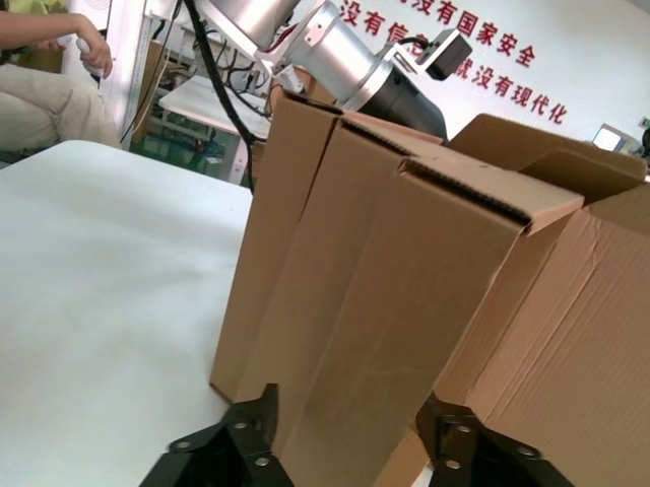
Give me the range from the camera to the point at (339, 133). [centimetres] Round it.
18 centimetres
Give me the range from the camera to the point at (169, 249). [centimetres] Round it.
49 centimetres
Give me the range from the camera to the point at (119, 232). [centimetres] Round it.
48 centimetres
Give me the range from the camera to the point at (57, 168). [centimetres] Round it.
57 centimetres
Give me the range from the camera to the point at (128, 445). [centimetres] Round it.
26 centimetres
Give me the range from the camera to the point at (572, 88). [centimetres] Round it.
398 centimetres
